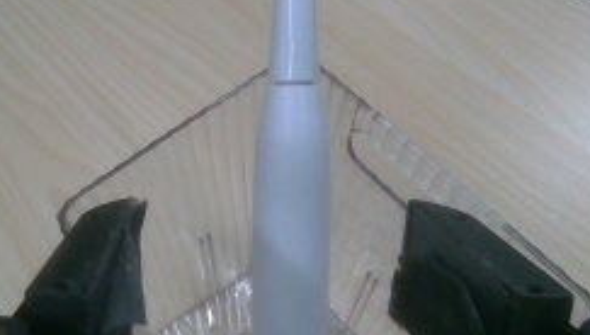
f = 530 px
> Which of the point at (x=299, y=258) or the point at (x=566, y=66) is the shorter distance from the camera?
The point at (x=299, y=258).
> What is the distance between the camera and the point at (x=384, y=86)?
Roughly 33.1 cm.
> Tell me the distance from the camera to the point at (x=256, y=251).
Roughly 16.0 cm.
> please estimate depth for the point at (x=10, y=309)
Roughly 22.6 cm.
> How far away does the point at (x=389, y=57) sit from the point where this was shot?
Roughly 34.7 cm.
